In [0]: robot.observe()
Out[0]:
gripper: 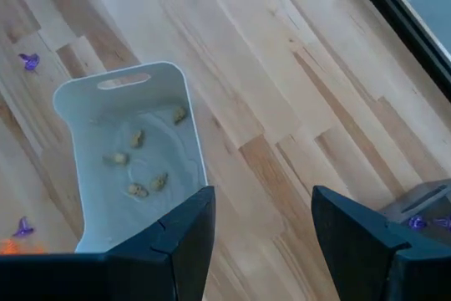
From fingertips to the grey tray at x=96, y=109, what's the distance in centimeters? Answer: Roughly 29.3cm
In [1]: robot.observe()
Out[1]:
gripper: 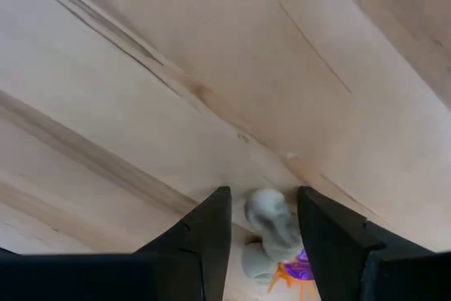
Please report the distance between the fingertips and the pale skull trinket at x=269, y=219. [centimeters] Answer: Roughly 0.9cm
